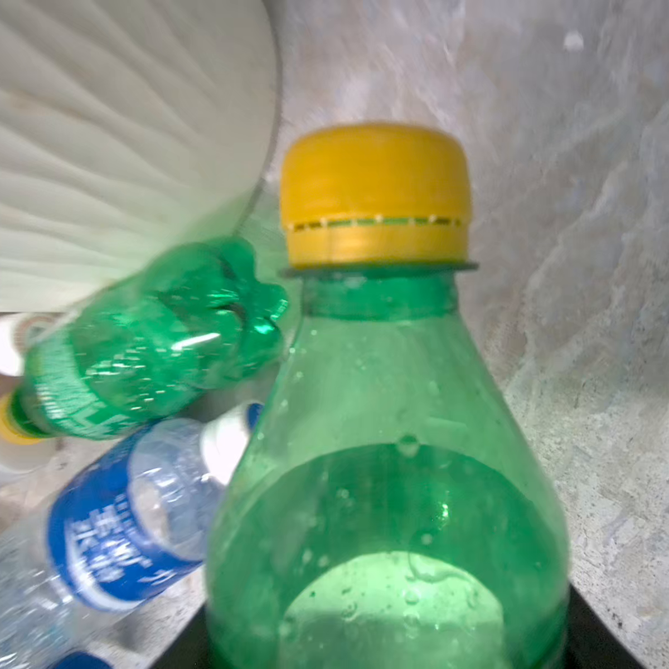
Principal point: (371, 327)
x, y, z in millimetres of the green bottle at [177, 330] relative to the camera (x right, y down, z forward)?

(-81, 1, 142)

